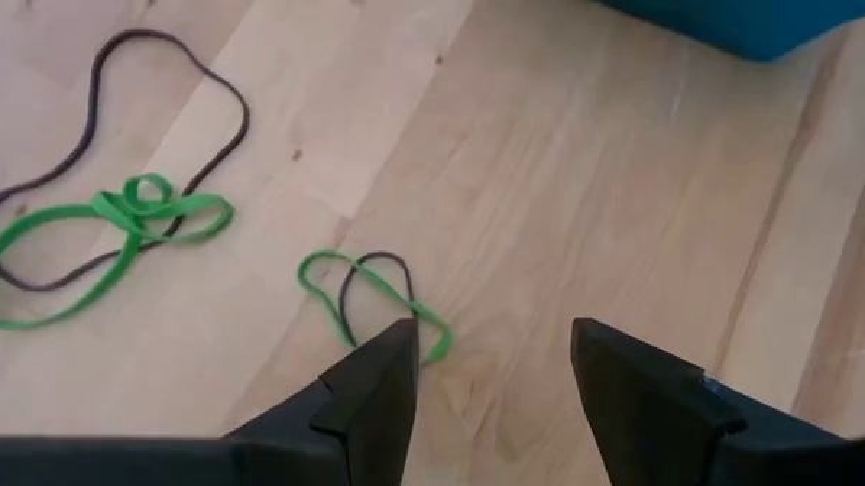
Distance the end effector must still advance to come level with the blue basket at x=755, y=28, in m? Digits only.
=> 0.163
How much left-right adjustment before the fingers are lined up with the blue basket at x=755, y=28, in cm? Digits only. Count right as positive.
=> 14.1
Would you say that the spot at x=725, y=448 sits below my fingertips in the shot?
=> yes
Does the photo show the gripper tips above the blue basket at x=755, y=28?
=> no
